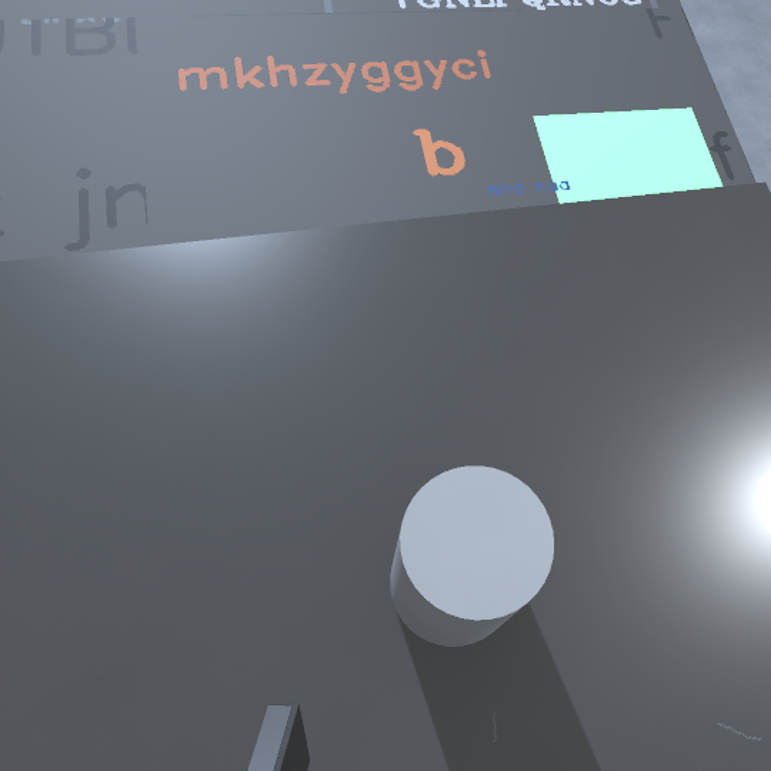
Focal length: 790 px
**How far do I need to slide sideways to line up with the cylinder, in millimetres? Positive means right.**
-33

**Looking at the gripper, is point column 180, row 384 off to its left or its right?**
left

**If I'm looking through this camera, how far away is the cylinder, in millimetres?**
231

**Distance from the jaw tips to point column 172, row 560 along the approach axis, in millimetres?**
120

